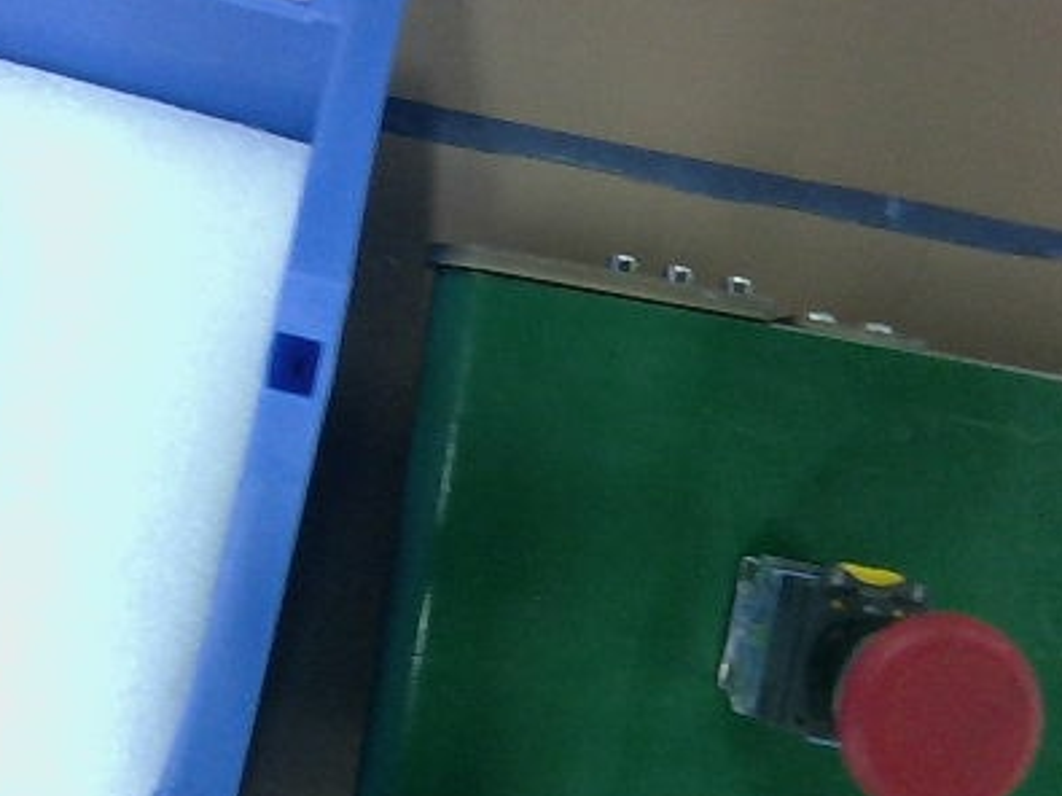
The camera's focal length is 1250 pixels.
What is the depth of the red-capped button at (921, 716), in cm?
23.3
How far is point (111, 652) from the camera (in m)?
0.327
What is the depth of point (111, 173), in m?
0.320
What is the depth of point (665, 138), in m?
0.362
